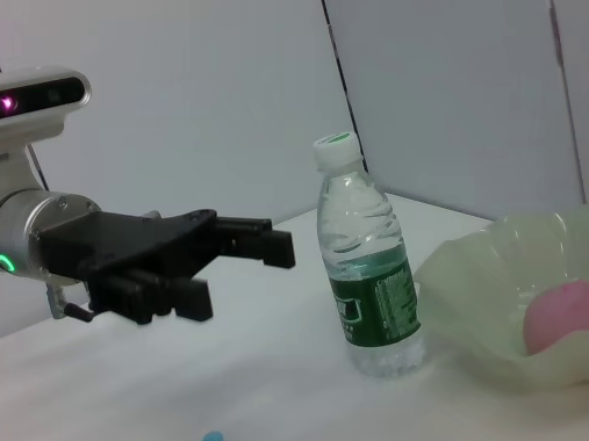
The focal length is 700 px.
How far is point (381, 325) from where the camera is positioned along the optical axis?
0.495 meters

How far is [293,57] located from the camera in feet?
2.949

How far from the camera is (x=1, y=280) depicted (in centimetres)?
80.8

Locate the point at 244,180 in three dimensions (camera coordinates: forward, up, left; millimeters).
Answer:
(905, 52, 64)

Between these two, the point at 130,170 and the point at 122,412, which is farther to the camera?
the point at 130,170

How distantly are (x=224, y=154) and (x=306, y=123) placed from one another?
0.390ft

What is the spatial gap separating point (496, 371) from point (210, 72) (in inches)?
21.13

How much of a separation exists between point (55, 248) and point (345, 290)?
0.201m

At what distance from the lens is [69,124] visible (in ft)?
2.637

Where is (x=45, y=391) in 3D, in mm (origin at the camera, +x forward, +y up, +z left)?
(649, -156, 226)

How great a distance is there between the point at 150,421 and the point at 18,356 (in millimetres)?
266

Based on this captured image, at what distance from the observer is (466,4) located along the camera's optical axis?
0.651 metres

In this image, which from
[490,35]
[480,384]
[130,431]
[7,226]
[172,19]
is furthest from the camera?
[172,19]

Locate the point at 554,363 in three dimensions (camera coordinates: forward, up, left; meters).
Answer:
(0.413, -0.083, -0.150)

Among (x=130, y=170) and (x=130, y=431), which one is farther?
(x=130, y=170)

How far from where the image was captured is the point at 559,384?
0.442 meters

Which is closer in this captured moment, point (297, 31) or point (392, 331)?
point (392, 331)

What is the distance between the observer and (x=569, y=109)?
582 millimetres

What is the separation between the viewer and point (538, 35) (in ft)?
1.910

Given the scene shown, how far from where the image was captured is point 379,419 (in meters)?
0.470

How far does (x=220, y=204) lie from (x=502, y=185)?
14.16 inches

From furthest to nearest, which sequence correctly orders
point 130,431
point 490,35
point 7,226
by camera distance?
1. point 490,35
2. point 130,431
3. point 7,226

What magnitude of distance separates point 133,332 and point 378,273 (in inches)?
13.10
